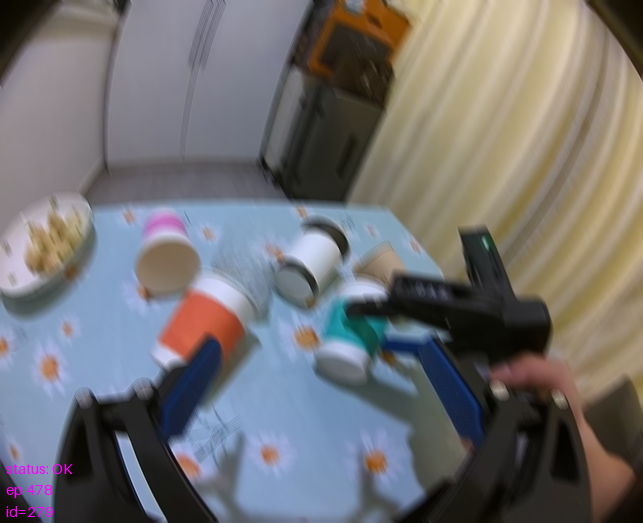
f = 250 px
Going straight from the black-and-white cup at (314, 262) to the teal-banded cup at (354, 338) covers 0.101 m.
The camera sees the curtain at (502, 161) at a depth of 0.660 m.
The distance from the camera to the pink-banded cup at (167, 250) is 0.209 m.
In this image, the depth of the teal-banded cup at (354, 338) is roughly 0.221 m.
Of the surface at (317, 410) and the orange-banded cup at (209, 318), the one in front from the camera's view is the orange-banded cup at (209, 318).
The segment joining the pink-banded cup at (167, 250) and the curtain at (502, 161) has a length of 0.990 m.
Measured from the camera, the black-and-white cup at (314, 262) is 0.281 m away.
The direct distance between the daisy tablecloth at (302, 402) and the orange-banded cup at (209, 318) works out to 0.119 m.
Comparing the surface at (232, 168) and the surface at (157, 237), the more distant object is the surface at (232, 168).
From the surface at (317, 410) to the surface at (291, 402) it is 0.027 m.
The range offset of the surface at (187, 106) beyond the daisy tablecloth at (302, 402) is 0.771 m.
